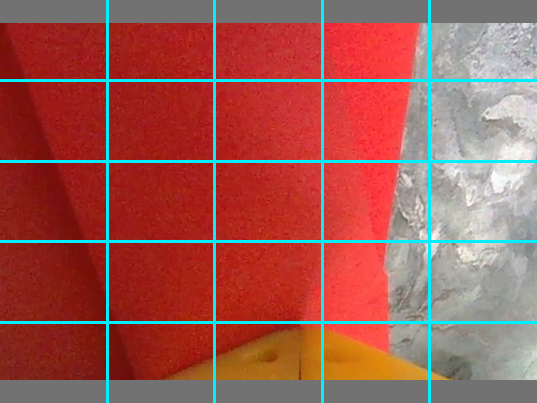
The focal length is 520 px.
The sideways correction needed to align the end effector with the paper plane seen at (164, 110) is 0.6 in to the left.
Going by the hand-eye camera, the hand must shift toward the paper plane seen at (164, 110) up.
